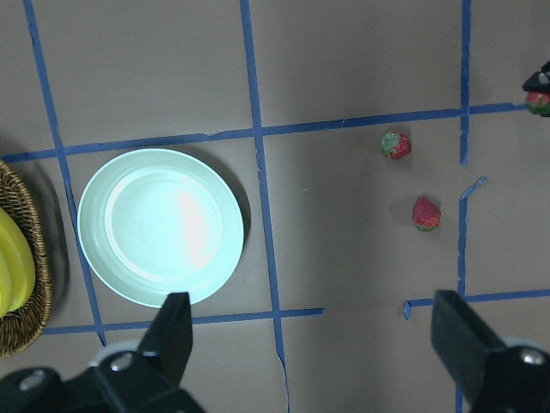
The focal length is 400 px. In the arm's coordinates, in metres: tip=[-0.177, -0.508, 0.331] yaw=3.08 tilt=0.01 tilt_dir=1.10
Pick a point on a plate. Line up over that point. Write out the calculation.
Plate: pixel (161, 226)
Going straight down, the gripper lands at: (298, 178)
Offset right in the picture ≈ -0.169 m
Offset up in the picture ≈ -0.056 m
Picture right, in the arm's axes = (cos(yaw), sin(yaw)) = (cos(3.08), sin(3.08)) = (-0.998, 0.062)
Picture up, in the arm's axes = (-sin(yaw), cos(yaw)) = (-0.062, -0.998)
Move = offset right · picture right + offset up · picture up = -0.169 · (-0.998, 0.062) + (-0.056) · (-0.062, -0.998) = (0.172, 0.045) m
Target = tip + move = (-0.177, -0.508) + (0.172, 0.045) = (-0.005, -0.463) m
Length of the move = √(0.172² + 0.045²) = 0.178 m
Lined up before the move (within 0.02 m)? 0.178 ≥ 0.02, so no
